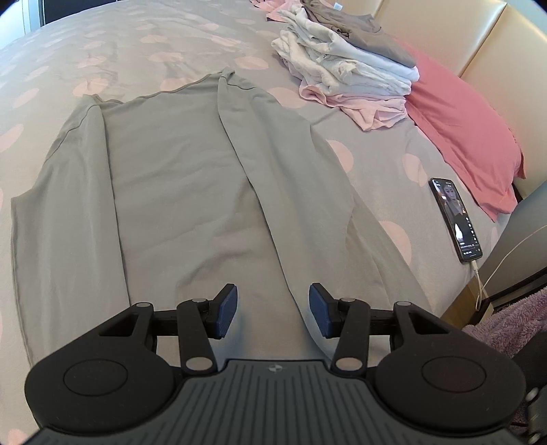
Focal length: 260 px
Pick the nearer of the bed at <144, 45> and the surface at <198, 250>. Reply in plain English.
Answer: The surface at <198, 250> is closer.
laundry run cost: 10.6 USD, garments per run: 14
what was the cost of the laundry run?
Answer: The laundry run cost 10.6 USD.
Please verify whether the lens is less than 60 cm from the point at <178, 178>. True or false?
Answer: true
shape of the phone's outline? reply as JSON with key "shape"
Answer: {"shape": "rounded rectangle"}
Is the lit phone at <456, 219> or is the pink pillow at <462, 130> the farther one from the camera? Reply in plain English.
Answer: I think the pink pillow.
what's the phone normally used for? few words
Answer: calls, messages and apps
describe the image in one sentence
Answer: A black two-jaw gripper reaches over a bed where a grey garment is laid out partly folded, with a stack of folded clothes and a phone near the far edge.
